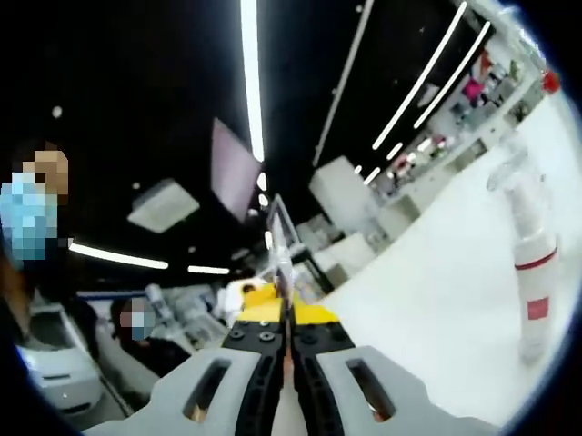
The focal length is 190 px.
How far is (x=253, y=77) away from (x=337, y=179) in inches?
125.07

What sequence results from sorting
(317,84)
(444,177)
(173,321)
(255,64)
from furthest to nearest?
(173,321), (317,84), (444,177), (255,64)

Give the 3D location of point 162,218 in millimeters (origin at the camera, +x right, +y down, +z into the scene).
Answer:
(-2032, 21, 2626)

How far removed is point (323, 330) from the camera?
0.250 feet

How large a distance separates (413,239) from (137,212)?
302.6 centimetres

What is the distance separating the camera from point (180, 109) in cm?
171.6

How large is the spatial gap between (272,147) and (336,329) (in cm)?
363.2

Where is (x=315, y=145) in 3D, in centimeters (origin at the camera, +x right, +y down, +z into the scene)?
(58.1, -160.3, 411.2)

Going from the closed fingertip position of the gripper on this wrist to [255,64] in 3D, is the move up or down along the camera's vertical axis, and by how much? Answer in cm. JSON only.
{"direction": "up", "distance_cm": 151.7}

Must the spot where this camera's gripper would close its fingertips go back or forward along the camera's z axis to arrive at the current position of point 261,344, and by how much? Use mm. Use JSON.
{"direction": "back", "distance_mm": 62}

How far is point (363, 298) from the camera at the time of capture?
14.79 inches

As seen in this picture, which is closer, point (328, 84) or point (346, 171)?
point (328, 84)

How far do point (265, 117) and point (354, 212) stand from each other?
261.7 cm

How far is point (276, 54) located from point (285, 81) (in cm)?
50.1

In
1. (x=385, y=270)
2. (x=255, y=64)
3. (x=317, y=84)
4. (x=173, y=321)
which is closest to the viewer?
(x=385, y=270)

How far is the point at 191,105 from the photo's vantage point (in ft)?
5.82

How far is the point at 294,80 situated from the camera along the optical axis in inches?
88.91

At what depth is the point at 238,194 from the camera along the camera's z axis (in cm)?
101.8

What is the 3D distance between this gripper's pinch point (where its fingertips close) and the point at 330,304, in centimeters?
38.8

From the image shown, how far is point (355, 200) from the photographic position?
4.07m

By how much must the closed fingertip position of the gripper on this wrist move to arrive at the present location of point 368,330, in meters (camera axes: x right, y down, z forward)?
(0.114, 0.122, 0.120)

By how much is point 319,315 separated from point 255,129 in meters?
2.56

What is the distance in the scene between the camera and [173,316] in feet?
12.98

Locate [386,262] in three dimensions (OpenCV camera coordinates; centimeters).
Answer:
(27.4, 13.0, 48.8)

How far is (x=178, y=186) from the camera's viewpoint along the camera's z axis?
7.691ft
